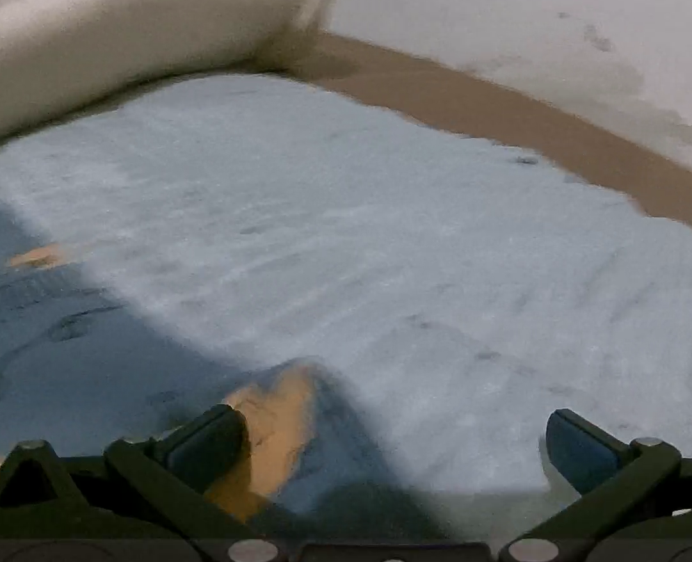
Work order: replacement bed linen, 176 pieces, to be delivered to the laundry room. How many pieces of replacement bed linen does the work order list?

176 pieces

How far is the point at 460,254 from me, looking through this camera?

Roughly 28.3 centimeters

Guess how far the point at 311,75 is from the lens.

Roughly 86.2 centimeters

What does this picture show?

A gripper with two dark jaws is held over a pale blue-grey fabric surface with darker blue and orange patches at the left, beside a brown strip and a whitish surface at the back.

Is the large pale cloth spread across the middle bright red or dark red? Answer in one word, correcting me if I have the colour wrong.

Blue-grey

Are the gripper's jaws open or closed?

The gripper's jaws are open, with a wide gap between them.

How far does the camera sit from the point near 5,332?

Roughly 14.5 centimeters

